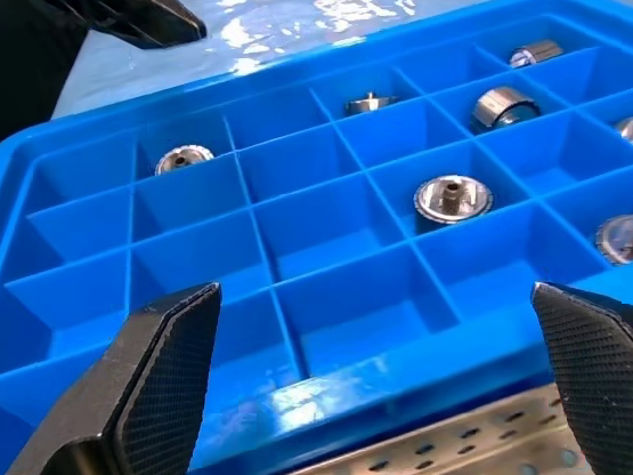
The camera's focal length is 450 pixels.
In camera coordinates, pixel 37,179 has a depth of 23 cm.
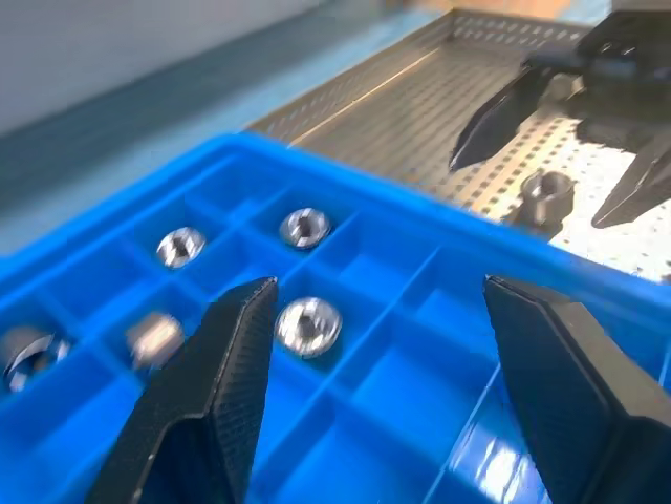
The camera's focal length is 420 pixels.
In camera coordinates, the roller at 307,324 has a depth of 21 cm.
